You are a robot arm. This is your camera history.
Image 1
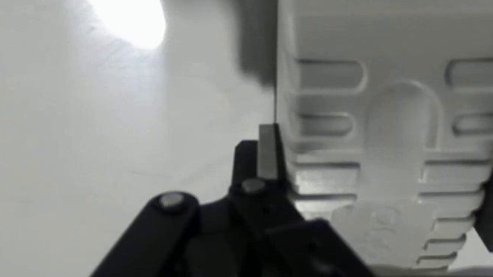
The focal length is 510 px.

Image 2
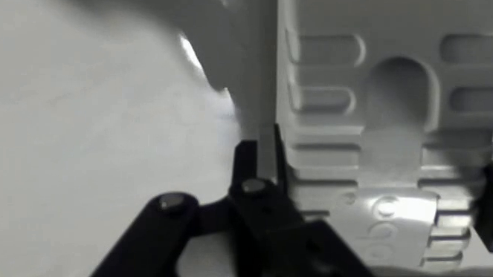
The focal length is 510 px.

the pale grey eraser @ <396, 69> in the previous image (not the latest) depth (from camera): 12.8 cm
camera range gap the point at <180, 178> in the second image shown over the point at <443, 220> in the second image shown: 5.7 cm
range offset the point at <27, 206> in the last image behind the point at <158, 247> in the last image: 9.9 cm
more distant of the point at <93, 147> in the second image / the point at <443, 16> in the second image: The point at <93, 147> in the second image
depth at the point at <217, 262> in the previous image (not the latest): 12.4 cm
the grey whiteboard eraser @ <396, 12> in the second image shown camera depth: 12.4 cm
